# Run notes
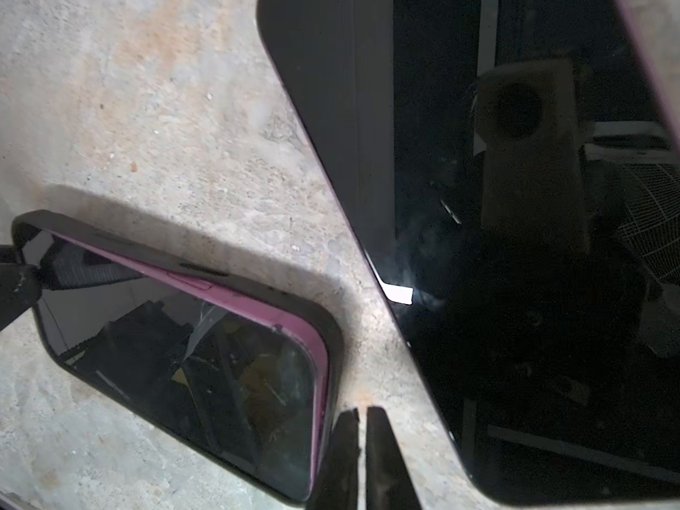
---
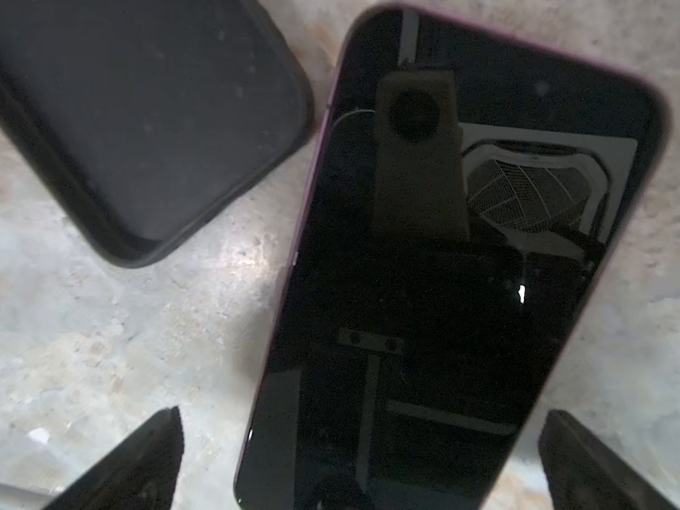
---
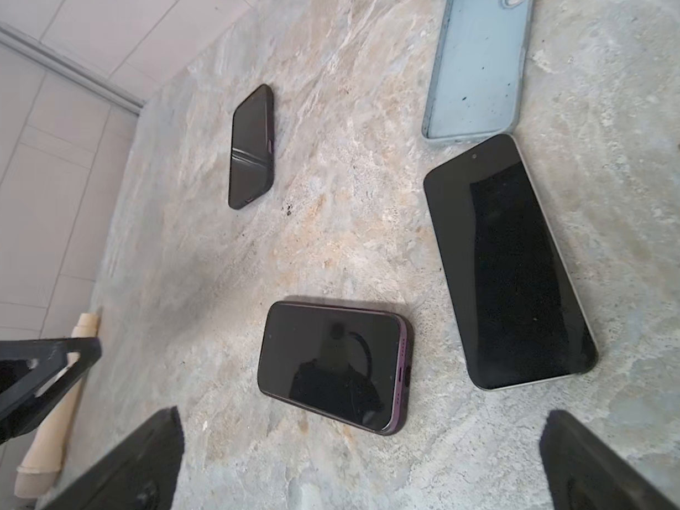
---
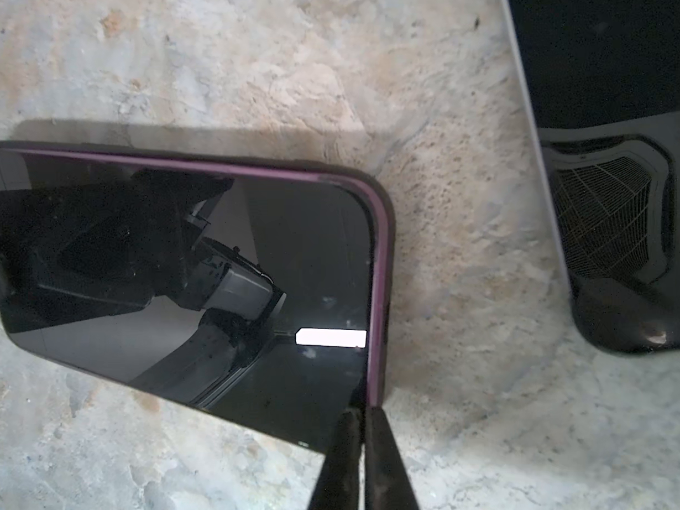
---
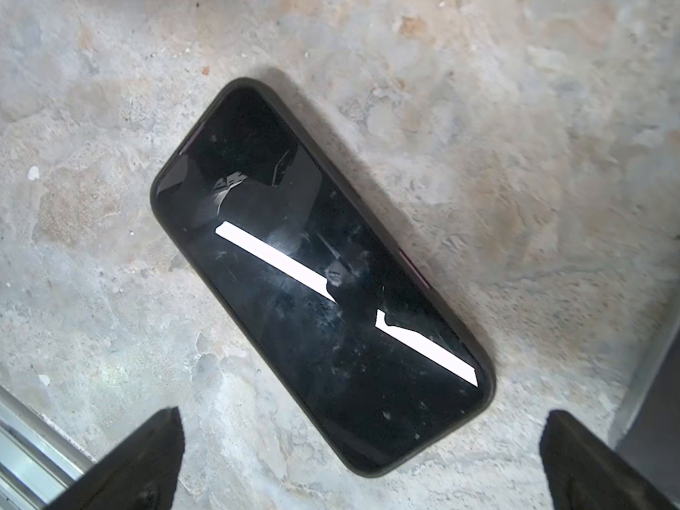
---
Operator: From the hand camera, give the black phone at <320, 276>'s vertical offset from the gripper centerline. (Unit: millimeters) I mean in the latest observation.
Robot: About 3 mm up.
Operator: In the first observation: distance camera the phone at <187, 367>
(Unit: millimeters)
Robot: Roughly 139 mm.
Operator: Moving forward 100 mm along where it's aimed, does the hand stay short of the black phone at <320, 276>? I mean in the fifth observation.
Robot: no
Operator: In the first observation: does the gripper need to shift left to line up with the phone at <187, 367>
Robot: yes
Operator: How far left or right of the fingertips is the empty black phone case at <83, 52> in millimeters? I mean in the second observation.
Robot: Close to 70 mm to the left.
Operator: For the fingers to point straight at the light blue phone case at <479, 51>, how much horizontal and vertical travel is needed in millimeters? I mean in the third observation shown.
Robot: It needs 103 mm to the right and 67 mm up.
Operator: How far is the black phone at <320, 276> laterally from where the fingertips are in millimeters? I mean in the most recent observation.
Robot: 12 mm to the left, roughly.
